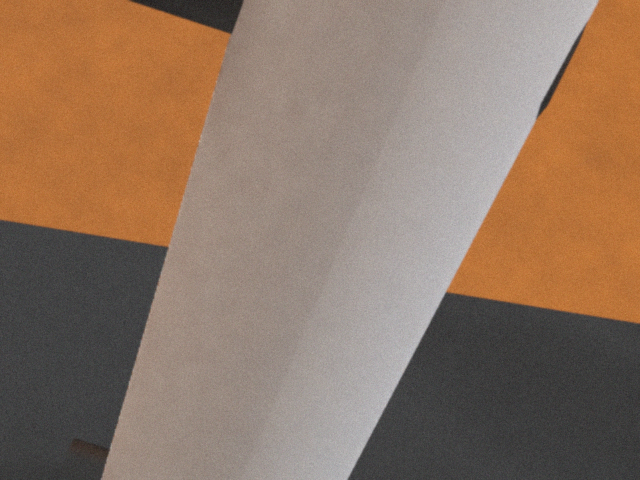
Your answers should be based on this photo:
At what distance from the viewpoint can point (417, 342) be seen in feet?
1.896

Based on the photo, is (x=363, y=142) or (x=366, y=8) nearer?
(x=366, y=8)

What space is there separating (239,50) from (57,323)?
1.528 feet

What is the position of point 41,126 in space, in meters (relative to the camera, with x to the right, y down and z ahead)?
(-0.283, -0.115, 2.025)

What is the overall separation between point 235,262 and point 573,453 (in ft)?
1.499

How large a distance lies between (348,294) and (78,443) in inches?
11.46

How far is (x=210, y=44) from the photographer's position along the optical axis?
82.74 inches

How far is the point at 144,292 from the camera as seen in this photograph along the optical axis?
3.080 ft

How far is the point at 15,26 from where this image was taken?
206.8cm

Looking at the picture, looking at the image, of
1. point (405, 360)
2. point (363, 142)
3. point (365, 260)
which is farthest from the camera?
point (405, 360)

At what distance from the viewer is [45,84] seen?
204.6 cm

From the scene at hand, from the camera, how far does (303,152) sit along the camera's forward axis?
0.470m

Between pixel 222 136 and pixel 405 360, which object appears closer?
pixel 222 136

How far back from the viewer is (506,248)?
206.4cm

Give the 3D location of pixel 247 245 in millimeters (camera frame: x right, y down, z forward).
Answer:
(-19, 1, 512)

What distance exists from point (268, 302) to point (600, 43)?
67.55 inches

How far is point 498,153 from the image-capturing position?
1.558 feet

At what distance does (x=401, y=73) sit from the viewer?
1.430 ft

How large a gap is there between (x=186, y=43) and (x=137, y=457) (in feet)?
4.890

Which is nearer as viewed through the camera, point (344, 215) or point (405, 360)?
point (344, 215)

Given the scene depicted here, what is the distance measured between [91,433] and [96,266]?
83 millimetres

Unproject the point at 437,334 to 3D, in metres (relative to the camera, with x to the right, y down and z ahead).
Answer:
(0.056, 0.045, 0.958)

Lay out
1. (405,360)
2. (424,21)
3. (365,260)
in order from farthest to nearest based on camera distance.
1. (405,360)
2. (365,260)
3. (424,21)
